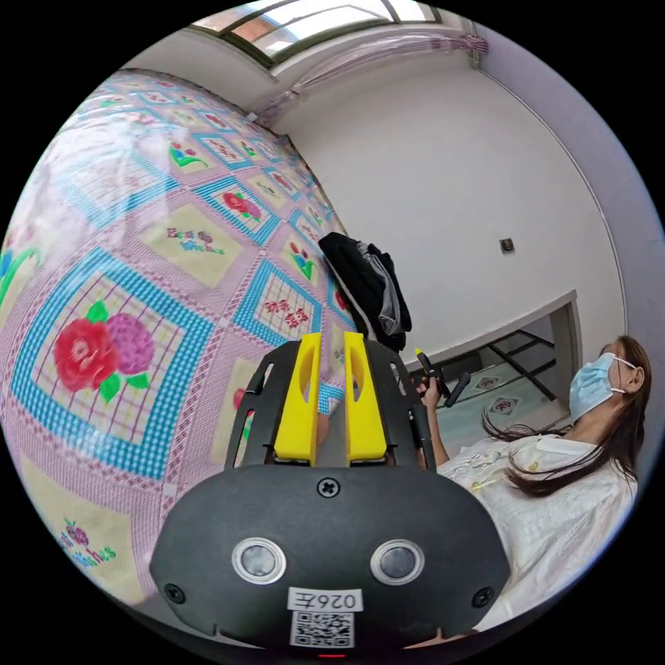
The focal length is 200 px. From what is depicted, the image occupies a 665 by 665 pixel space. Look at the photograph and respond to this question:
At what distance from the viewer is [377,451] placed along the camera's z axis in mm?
64

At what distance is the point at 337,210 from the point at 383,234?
0.405 meters

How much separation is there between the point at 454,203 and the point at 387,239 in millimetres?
558

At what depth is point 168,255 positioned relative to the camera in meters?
0.261

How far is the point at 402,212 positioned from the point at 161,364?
4.884 feet

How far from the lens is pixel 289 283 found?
56.4cm

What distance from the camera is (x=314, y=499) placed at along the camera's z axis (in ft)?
0.142

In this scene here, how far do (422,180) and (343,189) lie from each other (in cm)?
57.8

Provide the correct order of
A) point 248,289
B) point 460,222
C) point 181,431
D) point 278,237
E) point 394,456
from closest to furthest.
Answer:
1. point 394,456
2. point 181,431
3. point 248,289
4. point 278,237
5. point 460,222

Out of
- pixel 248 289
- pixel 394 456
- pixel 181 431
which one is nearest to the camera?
pixel 394 456

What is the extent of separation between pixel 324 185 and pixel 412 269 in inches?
37.58

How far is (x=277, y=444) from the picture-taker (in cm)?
6.5

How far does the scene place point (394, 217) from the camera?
1179mm

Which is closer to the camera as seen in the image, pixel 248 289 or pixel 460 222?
pixel 248 289

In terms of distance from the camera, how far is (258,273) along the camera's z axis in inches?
18.27

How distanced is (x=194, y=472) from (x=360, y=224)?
4.999 feet

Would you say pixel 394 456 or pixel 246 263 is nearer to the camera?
pixel 394 456

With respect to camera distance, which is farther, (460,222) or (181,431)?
(460,222)

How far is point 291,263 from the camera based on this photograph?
0.619 metres

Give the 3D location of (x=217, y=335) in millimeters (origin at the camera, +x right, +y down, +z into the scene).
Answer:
(-214, -7, 316)

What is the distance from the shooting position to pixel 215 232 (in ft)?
1.240

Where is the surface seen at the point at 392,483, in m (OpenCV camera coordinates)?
(0.016, 0.042, 0.047)

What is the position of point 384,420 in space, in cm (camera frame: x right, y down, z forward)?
(1.9, 3.2, 7.4)
